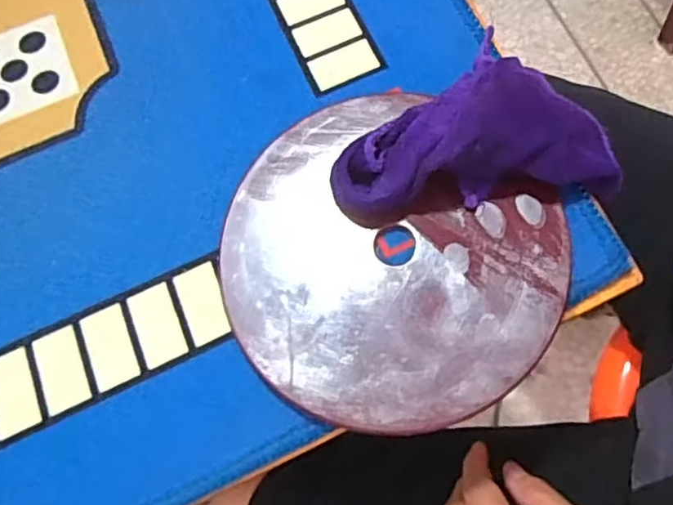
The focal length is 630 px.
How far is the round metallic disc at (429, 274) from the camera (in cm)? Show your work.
Edge pixels: (219, 263), (570, 263)
Actual span: about 18.8 cm
Span in pixels = 570 - 219 = 351 px
Distance from the camera = focal length * actual span / span in pixels = 630 * 18.8 / 351 = 33.7 cm
